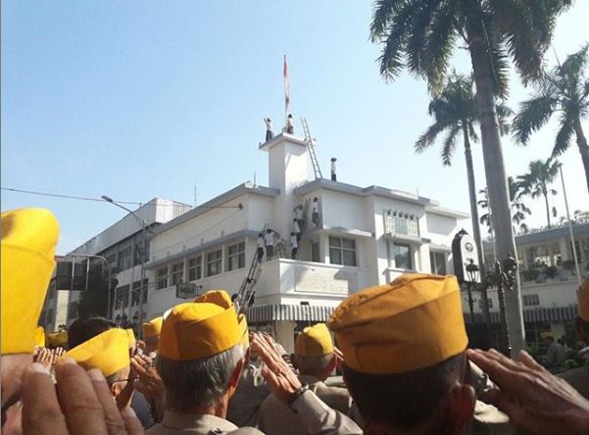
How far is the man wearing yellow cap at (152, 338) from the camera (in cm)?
437.5
